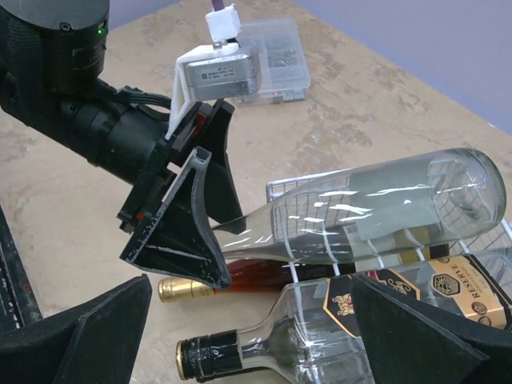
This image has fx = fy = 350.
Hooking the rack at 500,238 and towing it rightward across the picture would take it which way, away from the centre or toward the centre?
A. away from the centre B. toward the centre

A

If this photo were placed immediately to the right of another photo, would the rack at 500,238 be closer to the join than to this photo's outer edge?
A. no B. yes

A

